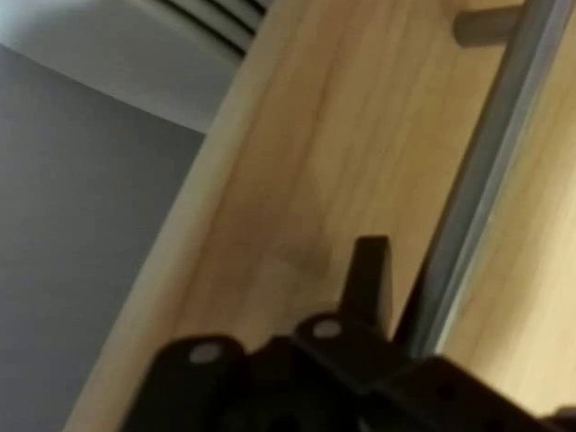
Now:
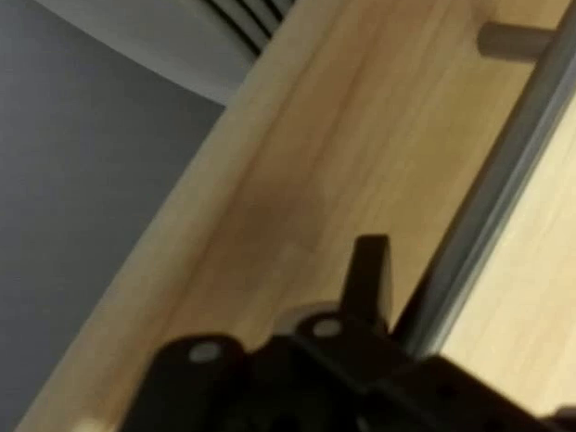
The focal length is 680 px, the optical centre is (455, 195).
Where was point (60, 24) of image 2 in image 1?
[93, 95]
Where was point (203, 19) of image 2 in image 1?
[221, 60]
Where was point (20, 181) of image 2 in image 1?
[75, 255]
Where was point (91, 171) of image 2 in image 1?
[141, 236]
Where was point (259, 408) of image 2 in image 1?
on the gripper
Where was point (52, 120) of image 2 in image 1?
[97, 190]
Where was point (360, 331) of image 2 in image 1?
on the gripper
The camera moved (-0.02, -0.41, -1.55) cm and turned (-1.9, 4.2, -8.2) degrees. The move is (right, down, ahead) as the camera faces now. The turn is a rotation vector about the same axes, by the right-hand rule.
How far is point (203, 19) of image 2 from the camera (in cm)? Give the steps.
Match in image 1: (221, 60)
Lens distortion: small
Without the rotation = (221, 60) rotated by (1.9, -4.2, 8.2) degrees = (186, -5)
Disparity in y = -5 - 19 = -24 px
Pixels from centre = -5 - 195 = -200 px
Depth = (focal length * move down - pixels from centre * move ahead) / disparity = (680 * (-0.41) - (-200) * (-1.55)) / (-24) = (-278.8 - 310) / (-24) = -588.8 / (-24) = 24.5 cm
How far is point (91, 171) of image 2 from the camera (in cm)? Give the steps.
Match in image 1: (141, 236)
Lens distortion: small
Without the rotation = (141, 236) rotated by (1.9, -4.2, 8.2) degrees = (77, 164)
Disparity in x = 77 - 91 = -14 px
Pixels from centre = 77 - 455 = -378 px
Depth = (focal length * move right - pixels from centre * move ahead) / disparity = (680 * (-0.02) - (-378) * (-1.55)) / (-14) = (-13.6 - 585.9) / (-14) = -599.5 / (-14) = 42.8 cm
